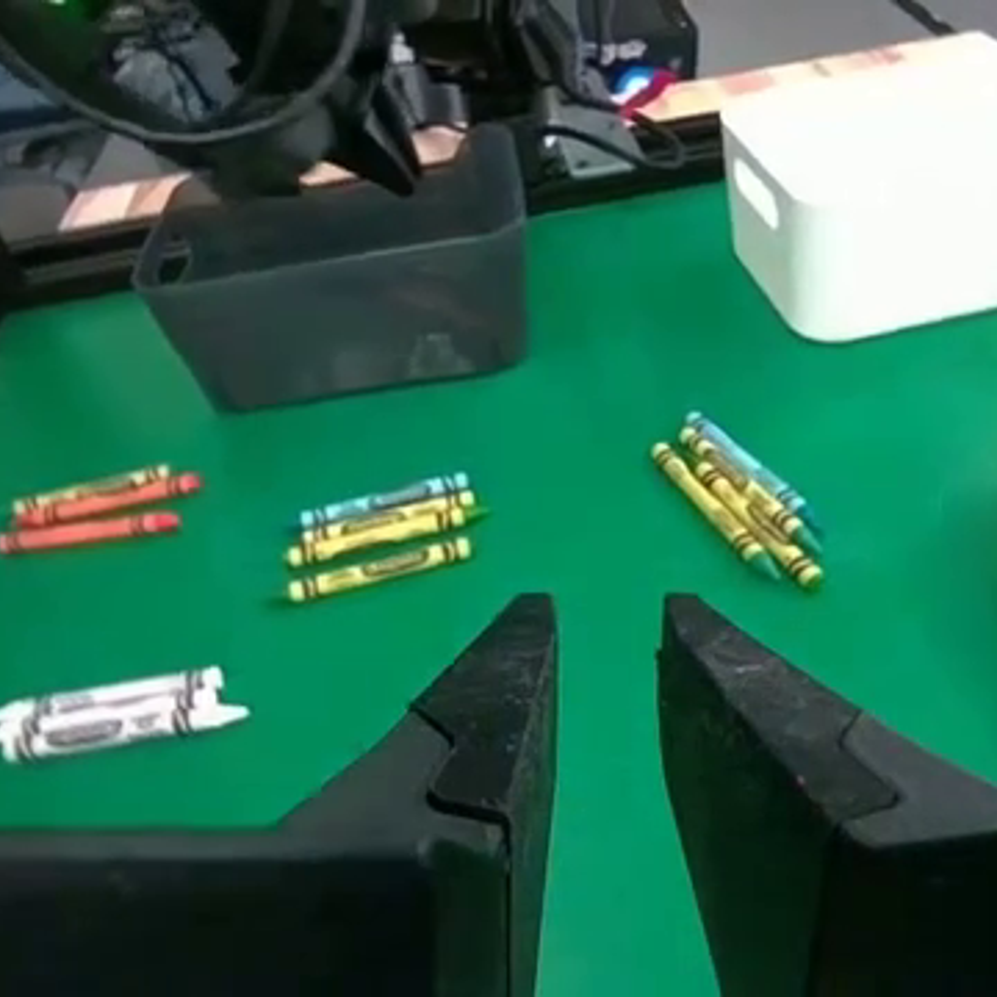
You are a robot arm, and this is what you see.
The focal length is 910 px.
How far laterally do the gripper fingers have to travel to be aligned with the white crayon @ (195,679)? Round it. Spell it out. Left fourteen centimetres
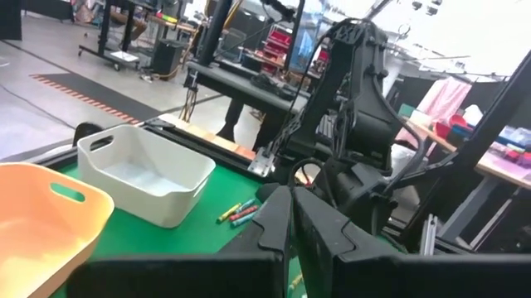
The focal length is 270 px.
How far laterally do the gripper fingers have to travel to be aligned with the orange plastic tray @ (52,223)? Round it. Spell it out. Left twenty-nine centimetres
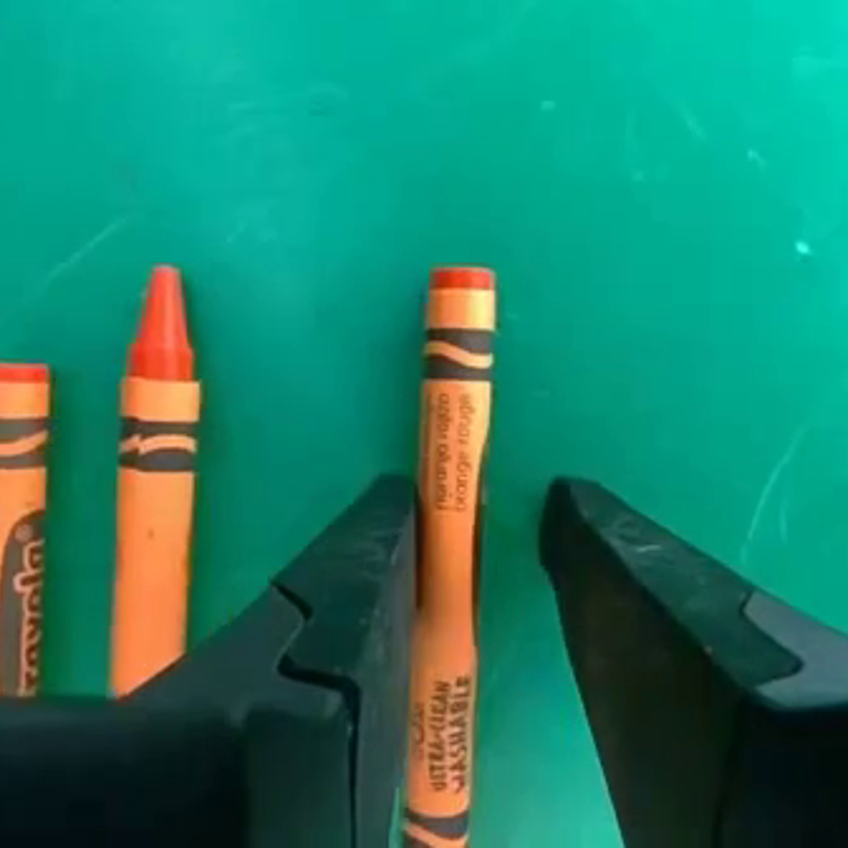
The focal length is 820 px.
How far laterally do the gripper fingers have to travel to be aligned with the red-orange crayon @ (157,389)? Round it. Spell it out. Left four centimetres
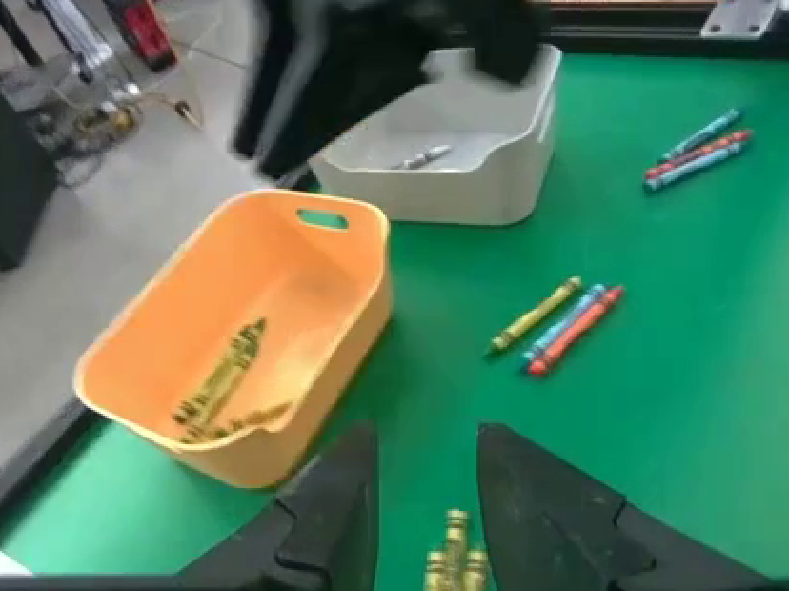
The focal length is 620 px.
How far laterally do the gripper fingers have to travel to be aligned with the yellow crayon @ (534,315)? Round it. Spell it out. Right ten centimetres
